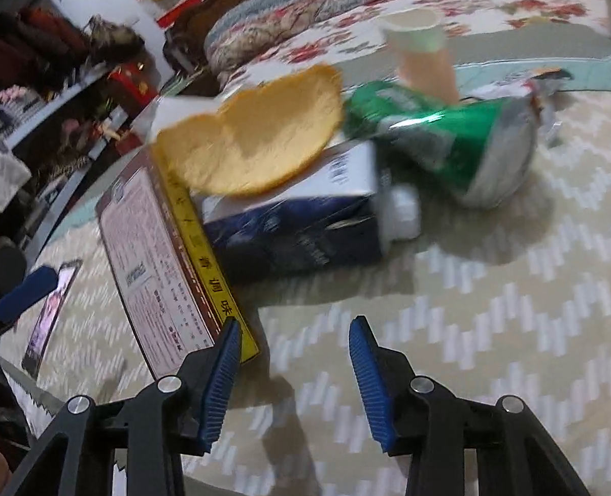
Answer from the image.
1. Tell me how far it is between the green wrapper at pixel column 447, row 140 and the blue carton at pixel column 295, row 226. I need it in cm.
Just about 7.4 cm.
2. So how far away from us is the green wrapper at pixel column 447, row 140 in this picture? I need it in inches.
Around 4.3 in.
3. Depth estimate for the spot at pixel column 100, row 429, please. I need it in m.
I'd estimate 0.058 m.
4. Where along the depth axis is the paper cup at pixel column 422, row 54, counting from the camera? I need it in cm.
15.7 cm, roughly.
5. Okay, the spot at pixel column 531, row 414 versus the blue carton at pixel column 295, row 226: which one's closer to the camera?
Going with the spot at pixel column 531, row 414.
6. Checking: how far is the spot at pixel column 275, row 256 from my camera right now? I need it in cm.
Depth: 15.6 cm.
